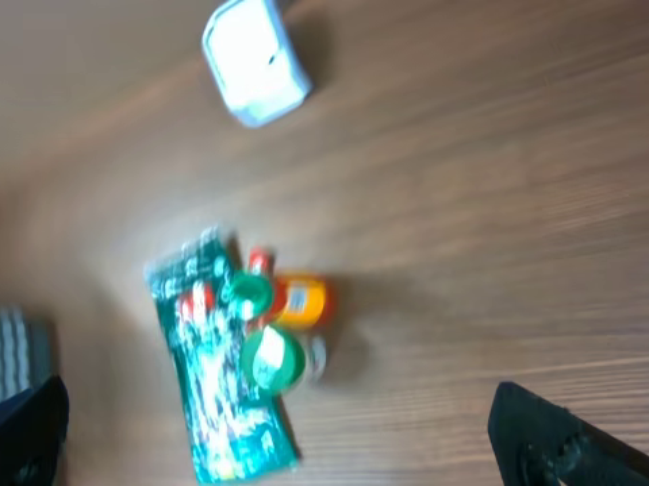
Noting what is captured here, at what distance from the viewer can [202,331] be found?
55.6 cm

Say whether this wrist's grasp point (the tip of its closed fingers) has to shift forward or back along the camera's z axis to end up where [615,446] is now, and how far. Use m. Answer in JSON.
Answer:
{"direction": "back", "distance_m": 0.023}

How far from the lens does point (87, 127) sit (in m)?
0.721

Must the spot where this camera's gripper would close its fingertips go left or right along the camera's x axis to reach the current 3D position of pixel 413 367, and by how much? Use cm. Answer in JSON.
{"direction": "right", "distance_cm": 10.1}

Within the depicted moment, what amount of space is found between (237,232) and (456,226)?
0.903ft

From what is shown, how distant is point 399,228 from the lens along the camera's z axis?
0.497 metres

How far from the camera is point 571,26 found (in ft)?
1.521

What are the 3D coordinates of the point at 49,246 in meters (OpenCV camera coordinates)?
(-0.489, 0.006, 0.730)

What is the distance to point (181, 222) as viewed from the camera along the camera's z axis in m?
0.620

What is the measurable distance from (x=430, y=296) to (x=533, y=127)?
0.198 m

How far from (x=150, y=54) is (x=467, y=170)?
0.461 metres

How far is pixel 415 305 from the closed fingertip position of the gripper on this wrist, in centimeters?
39.8

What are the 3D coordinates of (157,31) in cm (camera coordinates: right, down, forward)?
(-22.5, -28.6, 56.8)

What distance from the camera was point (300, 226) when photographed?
0.545 metres

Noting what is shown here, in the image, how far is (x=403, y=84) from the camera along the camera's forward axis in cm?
52.2

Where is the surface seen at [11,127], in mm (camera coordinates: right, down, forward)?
(-522, -194, 676)

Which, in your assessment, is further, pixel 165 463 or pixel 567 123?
pixel 165 463

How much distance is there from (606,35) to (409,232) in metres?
0.264

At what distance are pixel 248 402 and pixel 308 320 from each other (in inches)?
5.49

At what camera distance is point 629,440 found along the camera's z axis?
0.394m

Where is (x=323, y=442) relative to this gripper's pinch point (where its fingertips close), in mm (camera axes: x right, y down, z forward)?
(9, 188, 397)

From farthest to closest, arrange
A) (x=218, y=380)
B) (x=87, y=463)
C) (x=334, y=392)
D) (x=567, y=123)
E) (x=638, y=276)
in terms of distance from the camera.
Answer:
(x=87, y=463) > (x=218, y=380) > (x=334, y=392) > (x=567, y=123) > (x=638, y=276)

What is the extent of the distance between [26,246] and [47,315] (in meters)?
0.152

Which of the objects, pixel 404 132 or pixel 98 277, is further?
pixel 98 277

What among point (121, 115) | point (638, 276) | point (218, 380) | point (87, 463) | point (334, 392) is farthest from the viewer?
point (121, 115)

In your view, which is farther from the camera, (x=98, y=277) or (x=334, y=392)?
(x=98, y=277)

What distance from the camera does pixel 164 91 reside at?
2.210 feet
